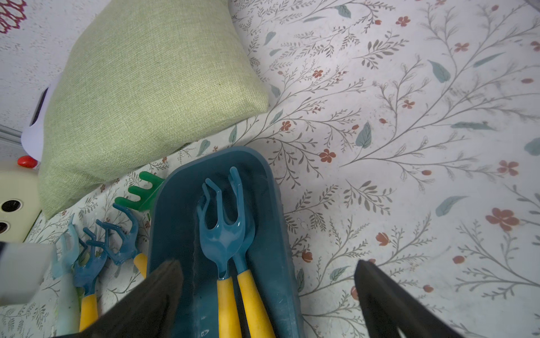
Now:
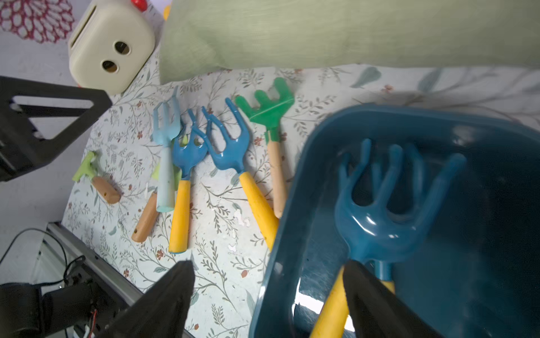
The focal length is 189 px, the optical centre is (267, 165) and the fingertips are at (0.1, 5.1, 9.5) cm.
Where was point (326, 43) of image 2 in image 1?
[149, 143]
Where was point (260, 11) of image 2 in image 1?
[98, 142]
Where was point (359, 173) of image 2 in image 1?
[208, 206]
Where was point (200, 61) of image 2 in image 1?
[74, 187]
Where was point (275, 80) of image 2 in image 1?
[140, 175]
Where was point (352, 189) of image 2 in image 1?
[206, 219]
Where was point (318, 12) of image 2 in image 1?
[132, 131]
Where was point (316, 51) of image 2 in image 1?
[147, 149]
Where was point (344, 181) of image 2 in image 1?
[200, 217]
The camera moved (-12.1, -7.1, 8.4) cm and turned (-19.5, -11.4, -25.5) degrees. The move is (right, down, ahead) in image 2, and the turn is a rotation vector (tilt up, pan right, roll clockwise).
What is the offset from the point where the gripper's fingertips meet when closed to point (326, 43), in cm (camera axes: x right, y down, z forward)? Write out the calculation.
In image 1: (149, 143)
Lens distortion: small
With the camera's turn undone = (149, 143) rotated by (19.5, 11.4, 25.5) degrees = (218, 34)
Shift in x = 218 - 326 = -108 px
Pixels from centre = 218 - 267 = -49 px
Depth = (focal length · move right - pixels from centre · move ahead) / shift = (189 · (-12.1) - (-49) · 8.4) / (-108) = (-2286.9 - (-411.6)) / (-108) = -1875.3 / (-108) = 17.4 cm
Right of the camera ≈ 5.4 cm
Down from the camera ≈ -10.5 cm
Offset = (right, down, depth) - fingertips = (5.4, -10.5, 17.4) - (0.1, 5.1, 9.5) = (5.3, -15.6, 7.9) cm
Between the fingers? no
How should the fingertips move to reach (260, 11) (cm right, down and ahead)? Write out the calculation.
In image 1: (98, 142)
Lens distortion: small
With the camera's turn undone = (98, 142) rotated by (19.5, 11.4, 25.5) degrees = (174, 14)
Shift in x = 174 - 260 = -86 px
Pixels from centre = 174 - 267 = -93 px
Depth = (focal length · move right - pixels from centre · move ahead) / shift = (189 · (-12.1) - (-93) · 8.4) / (-86) = (-2286.9 - (-781.2)) / (-86) = -1505.7 / (-86) = 17.5 cm
Right of the camera ≈ -0.6 cm
Down from the camera ≈ -13.3 cm
Offset = (right, down, depth) - fingertips = (-0.6, -13.3, 17.5) - (0.1, 5.1, 9.5) = (-0.7, -18.4, 8.0) cm
Between the fingers? no
